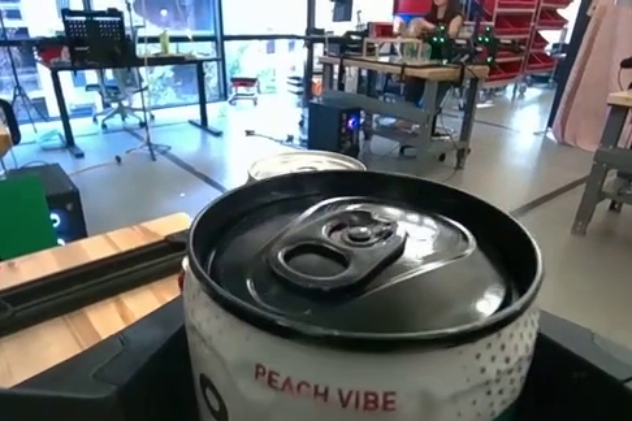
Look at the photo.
Depth estimate for the Peach Vibe can at x=363, y=325, please. (in m)
=> Looks like 0.062 m.
